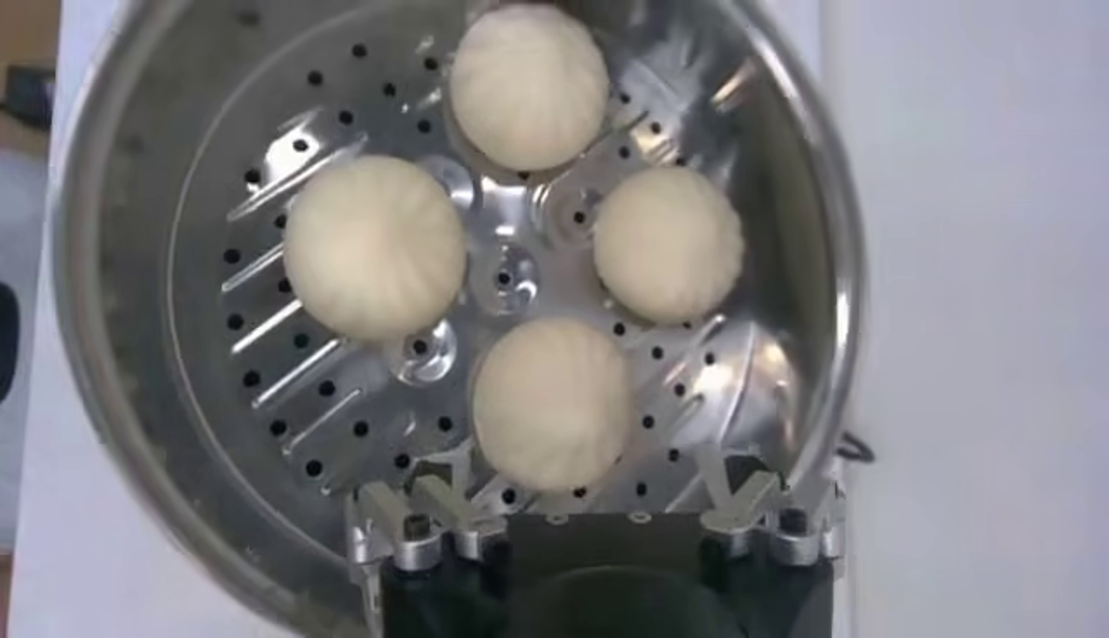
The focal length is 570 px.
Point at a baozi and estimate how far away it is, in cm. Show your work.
Pixel: (373, 247)
Opposite edges: (375, 155), (375, 340)
Apparent size = 340 - 155 = 185 px
Actual size ≈ 7.6 cm
Distance from the camera = focal length × actual size / apparent size = 570 × 7.6 / 185 = 23.4 cm
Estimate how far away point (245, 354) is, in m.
0.24
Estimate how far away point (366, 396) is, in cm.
25.4
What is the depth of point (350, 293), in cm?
22.3
